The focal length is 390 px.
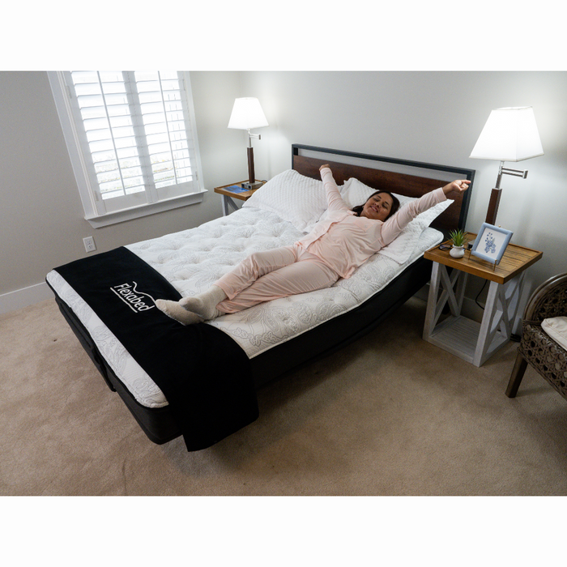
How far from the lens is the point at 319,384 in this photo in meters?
2.02

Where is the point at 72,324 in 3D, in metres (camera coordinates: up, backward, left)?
(-0.21, -1.97, 1.08)

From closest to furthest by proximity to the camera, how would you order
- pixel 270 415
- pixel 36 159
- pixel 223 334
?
1. pixel 223 334
2. pixel 270 415
3. pixel 36 159

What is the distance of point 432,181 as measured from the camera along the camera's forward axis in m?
2.41

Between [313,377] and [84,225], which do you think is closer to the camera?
[313,377]

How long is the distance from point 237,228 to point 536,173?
1.73 meters

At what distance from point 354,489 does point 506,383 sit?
1.05m

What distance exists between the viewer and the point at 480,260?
1.98 metres

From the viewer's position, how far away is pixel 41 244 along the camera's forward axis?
8.96 feet

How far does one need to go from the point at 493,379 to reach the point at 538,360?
39cm

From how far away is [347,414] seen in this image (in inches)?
72.6

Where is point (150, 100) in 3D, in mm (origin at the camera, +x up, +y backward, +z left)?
(1381, -2904, 1003)

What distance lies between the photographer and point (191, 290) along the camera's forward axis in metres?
1.87

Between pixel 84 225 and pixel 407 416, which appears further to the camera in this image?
pixel 84 225

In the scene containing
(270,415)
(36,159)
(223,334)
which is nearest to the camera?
(223,334)

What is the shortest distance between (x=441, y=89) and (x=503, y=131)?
62 centimetres

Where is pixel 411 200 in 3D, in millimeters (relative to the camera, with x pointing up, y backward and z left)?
(523, -2430, -803)

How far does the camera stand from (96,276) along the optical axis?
79.2 inches

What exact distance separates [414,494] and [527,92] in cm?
196

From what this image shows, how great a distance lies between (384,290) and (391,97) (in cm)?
131

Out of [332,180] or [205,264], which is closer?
[205,264]

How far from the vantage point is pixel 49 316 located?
2.66 meters

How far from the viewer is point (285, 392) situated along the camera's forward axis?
198cm
